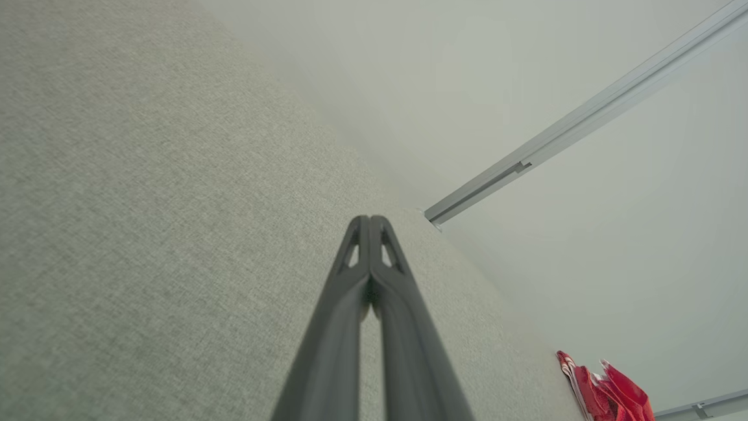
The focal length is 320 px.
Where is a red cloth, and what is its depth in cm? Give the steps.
Position in the image: (613, 399)
Edge pixels: (585, 410), (637, 386)
Size in pixels = sqrt((637 - 585)^2 + (410 - 386)^2) = 57 px
Actual size ≈ 9.1 cm
Depth = focal length * actual size / size in pixels = 320 * 9.1 / 57 = 51.1 cm
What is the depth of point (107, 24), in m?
0.243
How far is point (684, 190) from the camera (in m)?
0.679
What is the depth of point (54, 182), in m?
0.158
